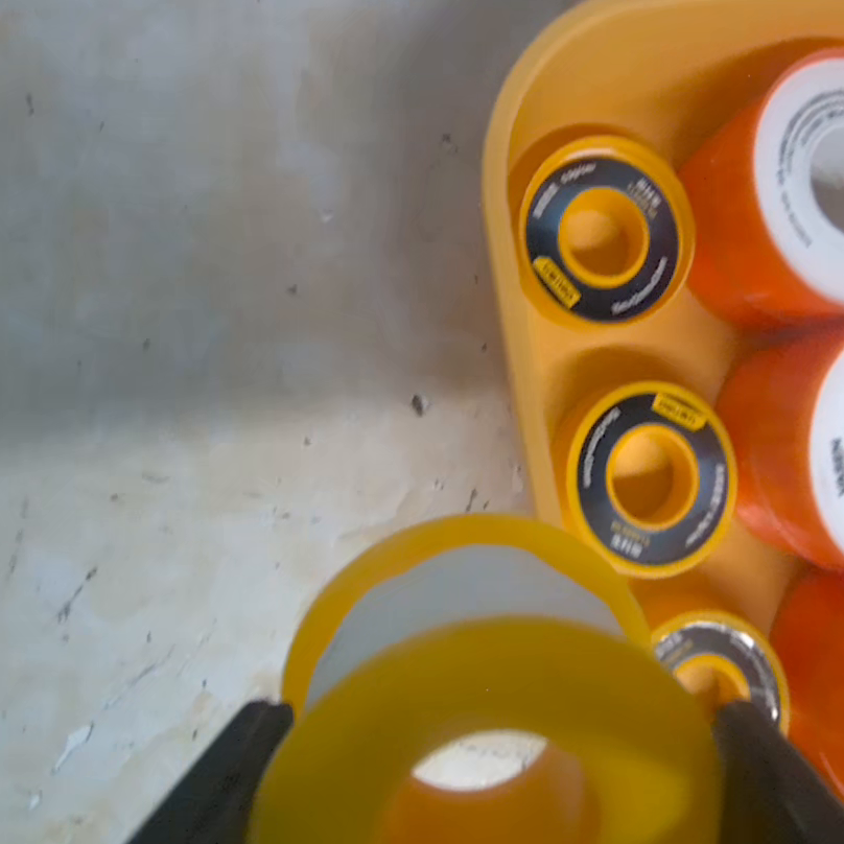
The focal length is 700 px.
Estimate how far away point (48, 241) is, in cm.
20.7
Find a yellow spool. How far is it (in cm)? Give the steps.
Position in the image: (484, 673)
Opposite edges: (286, 737), (709, 737)
Size in the image = 709 - 286 = 423 px
Real size ≈ 4.6 cm
Depth = focal length × real size / size in the image = 700 × 4.6 / 423 = 7.6 cm
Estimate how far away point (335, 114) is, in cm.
22.5
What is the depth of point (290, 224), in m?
0.22
